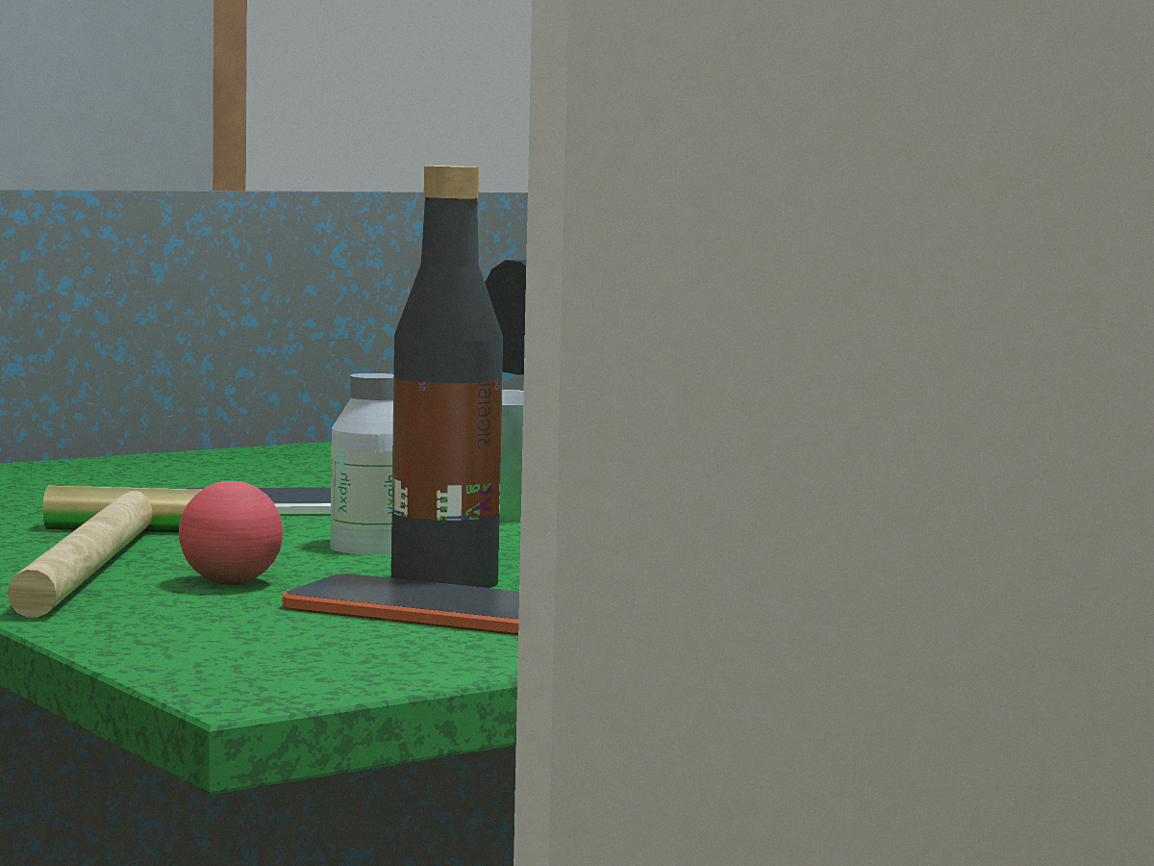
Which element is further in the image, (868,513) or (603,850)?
(868,513)

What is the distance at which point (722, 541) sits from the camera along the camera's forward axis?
0.80 m

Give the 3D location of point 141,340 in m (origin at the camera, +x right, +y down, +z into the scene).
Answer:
(-0.334, -0.071, 1.803)

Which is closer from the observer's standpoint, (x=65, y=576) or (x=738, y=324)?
(x=738, y=324)

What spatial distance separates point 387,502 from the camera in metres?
1.39

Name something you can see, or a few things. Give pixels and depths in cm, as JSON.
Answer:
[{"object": "phone", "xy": [409, 602], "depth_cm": 121.4}, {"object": "ball", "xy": [231, 532], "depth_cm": 126.4}]

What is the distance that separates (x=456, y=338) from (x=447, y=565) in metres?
0.12

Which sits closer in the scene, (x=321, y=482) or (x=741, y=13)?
(x=741, y=13)

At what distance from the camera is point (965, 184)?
849mm

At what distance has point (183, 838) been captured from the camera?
1.88m

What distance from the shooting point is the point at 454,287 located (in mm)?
1275

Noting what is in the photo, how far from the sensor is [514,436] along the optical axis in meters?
1.50

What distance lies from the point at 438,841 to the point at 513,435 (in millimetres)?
631

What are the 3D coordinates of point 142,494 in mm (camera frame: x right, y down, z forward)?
(-267, 38, 1446)

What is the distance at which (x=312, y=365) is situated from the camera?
189.5 centimetres

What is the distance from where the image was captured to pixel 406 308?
1.29 m

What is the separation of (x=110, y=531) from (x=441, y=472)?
0.20 metres

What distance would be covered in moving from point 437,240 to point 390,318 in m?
0.66
